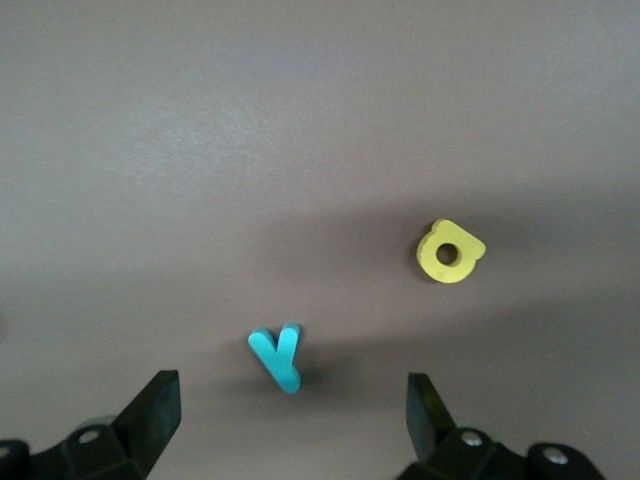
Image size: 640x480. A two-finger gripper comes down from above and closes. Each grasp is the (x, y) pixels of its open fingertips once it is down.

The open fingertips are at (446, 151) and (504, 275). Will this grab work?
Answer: No

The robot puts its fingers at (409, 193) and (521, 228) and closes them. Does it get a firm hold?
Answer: No

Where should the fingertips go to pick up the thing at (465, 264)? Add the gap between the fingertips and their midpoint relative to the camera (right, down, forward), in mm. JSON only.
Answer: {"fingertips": [[402, 222], [486, 281]], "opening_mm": 47, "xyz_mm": [56, 5, 176]}

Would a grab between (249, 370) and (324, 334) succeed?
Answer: Yes

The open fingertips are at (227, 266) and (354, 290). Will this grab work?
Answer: No

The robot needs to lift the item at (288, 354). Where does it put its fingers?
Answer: [[255, 297], [300, 412]]

